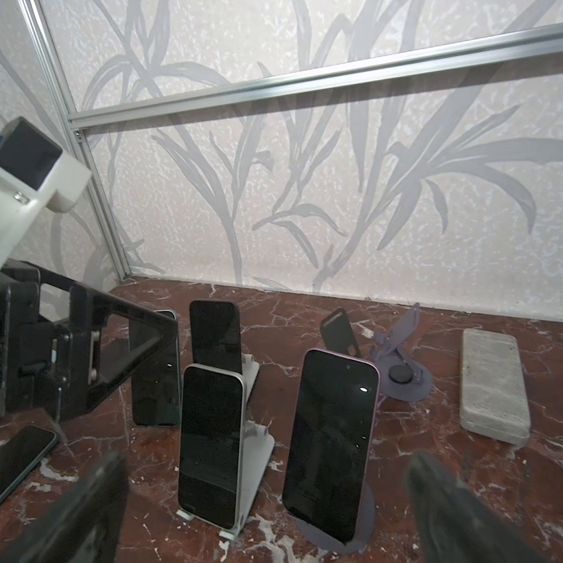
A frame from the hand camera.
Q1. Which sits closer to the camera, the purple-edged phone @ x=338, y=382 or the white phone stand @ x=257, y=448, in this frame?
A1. It's the purple-edged phone.

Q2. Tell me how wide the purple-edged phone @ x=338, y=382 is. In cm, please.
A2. That'd be about 7.0 centimeters.

